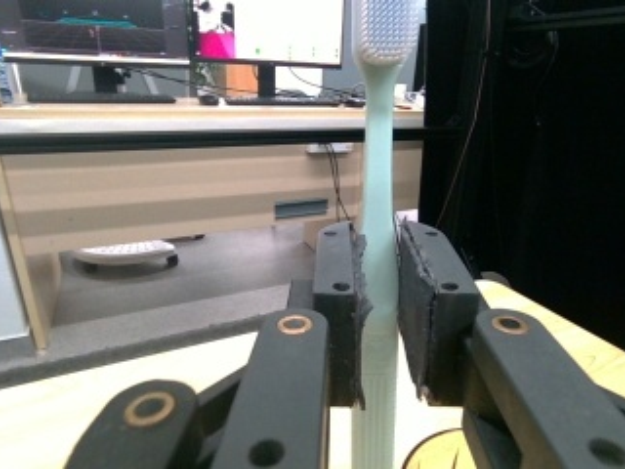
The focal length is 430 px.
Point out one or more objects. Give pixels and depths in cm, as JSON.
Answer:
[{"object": "toothbrush", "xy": [374, 243], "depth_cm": 10.7}]

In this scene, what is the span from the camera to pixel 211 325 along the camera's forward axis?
150.3cm

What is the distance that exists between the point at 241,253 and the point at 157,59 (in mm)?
918

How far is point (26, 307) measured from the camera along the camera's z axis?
1.290 m

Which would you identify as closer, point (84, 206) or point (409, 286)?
point (409, 286)

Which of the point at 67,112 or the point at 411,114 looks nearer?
the point at 67,112

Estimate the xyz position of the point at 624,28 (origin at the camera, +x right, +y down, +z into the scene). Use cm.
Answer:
(78.2, -51.8, 101.5)

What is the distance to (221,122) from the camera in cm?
116.3

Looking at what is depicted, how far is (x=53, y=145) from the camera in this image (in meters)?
0.944

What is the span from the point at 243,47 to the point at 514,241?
1233 mm

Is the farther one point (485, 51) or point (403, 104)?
point (403, 104)

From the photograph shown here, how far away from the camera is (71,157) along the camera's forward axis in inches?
48.30

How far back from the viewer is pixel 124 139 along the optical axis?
3.258ft

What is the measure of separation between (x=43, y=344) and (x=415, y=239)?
1552mm

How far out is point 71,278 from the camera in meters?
1.810

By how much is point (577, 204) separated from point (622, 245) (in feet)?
0.566

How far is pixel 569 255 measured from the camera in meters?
1.253

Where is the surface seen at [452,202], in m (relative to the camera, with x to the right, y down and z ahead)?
(0.484, -0.111, 1.443)
